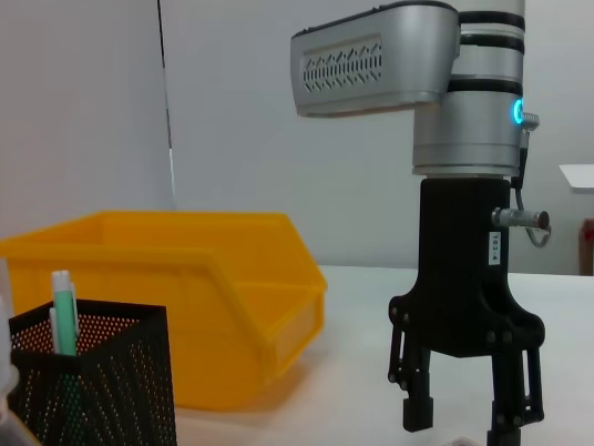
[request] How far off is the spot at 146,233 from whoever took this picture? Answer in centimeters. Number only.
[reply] 60.2
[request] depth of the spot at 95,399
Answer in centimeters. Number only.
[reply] 30.6
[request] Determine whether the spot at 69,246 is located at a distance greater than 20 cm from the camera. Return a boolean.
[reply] true
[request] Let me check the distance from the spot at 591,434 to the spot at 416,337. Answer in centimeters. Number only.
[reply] 15.0
